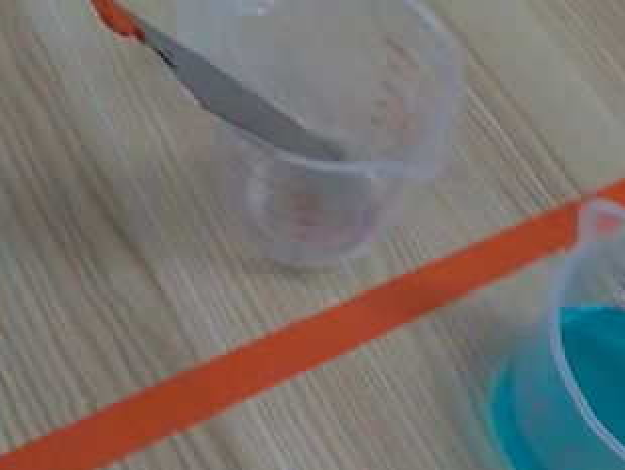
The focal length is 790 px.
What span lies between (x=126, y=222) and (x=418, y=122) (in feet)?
0.413

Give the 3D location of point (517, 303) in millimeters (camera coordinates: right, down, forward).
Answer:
(89, 30, 336)

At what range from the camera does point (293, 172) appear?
26.0 cm

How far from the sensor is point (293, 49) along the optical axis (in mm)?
325

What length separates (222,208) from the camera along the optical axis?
34.0cm

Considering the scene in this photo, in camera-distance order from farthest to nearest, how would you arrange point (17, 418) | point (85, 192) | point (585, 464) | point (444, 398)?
point (85, 192), point (444, 398), point (17, 418), point (585, 464)

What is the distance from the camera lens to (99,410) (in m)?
0.290

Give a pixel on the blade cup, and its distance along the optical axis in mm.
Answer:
(321, 113), 370 mm

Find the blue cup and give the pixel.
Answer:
(591, 406)

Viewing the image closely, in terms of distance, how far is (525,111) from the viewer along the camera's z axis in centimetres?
39.2

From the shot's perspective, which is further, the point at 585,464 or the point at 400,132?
the point at 400,132

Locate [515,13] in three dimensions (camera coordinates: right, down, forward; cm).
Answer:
(11.2, -12.3, 42.8)

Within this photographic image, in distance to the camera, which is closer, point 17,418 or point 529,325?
point 17,418

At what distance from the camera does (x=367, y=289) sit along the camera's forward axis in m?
0.331

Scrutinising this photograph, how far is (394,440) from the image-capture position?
0.299 metres

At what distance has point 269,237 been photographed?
0.323m

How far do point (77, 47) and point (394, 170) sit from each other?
19.0 centimetres

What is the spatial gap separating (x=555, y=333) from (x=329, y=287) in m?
0.113

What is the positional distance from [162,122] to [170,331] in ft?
0.331
